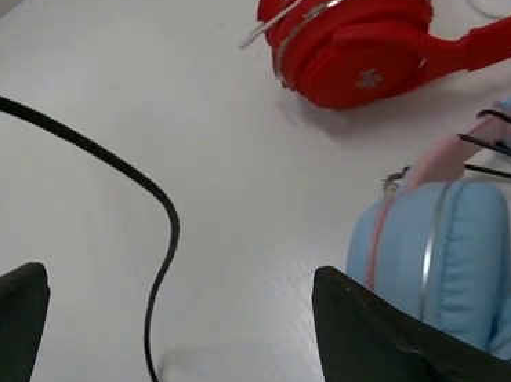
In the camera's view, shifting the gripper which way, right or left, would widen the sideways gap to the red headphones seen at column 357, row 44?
left
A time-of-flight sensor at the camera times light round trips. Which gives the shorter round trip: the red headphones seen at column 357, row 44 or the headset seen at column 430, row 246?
the headset
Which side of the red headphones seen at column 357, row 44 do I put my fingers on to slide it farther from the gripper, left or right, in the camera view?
left
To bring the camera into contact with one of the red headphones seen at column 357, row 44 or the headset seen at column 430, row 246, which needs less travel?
the headset
